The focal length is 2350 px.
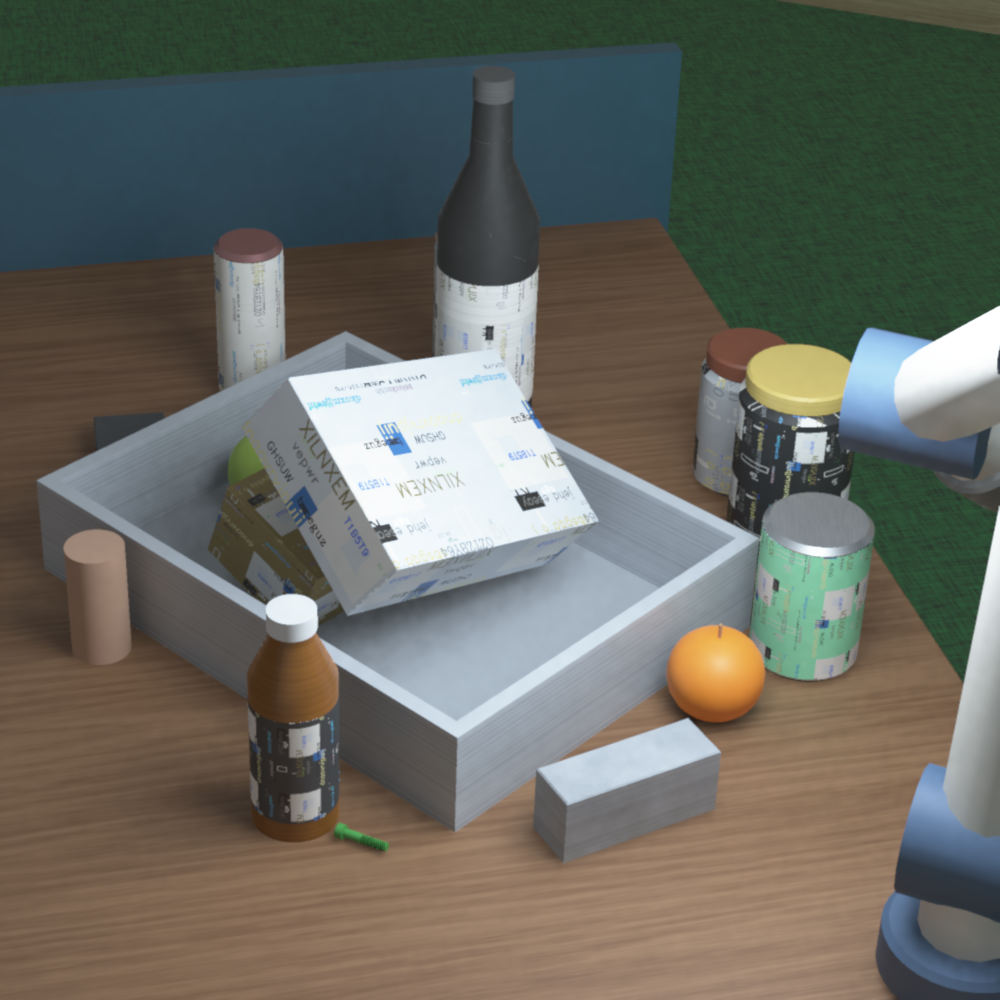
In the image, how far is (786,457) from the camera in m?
1.643

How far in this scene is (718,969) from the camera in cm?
136.2

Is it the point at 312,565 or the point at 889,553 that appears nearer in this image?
the point at 312,565

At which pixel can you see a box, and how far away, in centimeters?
(417, 476), 152.6 centimeters

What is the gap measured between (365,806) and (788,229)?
226.7cm

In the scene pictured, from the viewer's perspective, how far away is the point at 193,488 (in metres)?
1.741

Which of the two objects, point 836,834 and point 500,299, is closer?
point 836,834

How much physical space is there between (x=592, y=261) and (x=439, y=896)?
82.9 cm

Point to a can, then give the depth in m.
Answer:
[811,585], 1.543 m

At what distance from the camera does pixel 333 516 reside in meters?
1.492

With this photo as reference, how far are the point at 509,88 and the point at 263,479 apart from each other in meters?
0.333

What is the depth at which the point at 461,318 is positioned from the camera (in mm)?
1750

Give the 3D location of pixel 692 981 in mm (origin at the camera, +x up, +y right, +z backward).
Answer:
(-277, 111, -1353)

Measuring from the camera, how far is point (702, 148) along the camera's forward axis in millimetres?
3825

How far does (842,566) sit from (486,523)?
234 millimetres

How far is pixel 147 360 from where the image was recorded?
6.304ft

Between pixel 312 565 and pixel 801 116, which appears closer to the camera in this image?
pixel 312 565

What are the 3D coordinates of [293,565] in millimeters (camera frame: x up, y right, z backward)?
(-44, -138, -1571)

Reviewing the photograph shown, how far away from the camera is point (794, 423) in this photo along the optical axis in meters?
1.628
